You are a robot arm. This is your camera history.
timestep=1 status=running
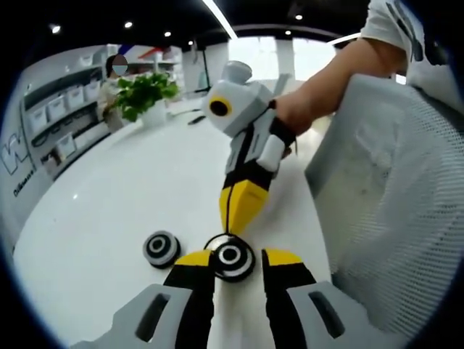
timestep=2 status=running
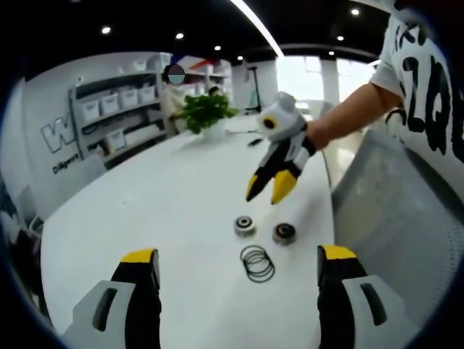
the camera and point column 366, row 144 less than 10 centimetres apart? nope
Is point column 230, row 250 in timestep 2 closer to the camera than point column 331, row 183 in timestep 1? nope
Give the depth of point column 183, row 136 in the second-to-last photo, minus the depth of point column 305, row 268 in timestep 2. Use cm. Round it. 26
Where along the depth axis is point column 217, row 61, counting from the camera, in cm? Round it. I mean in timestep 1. 364
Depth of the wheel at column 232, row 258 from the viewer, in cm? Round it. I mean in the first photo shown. 12
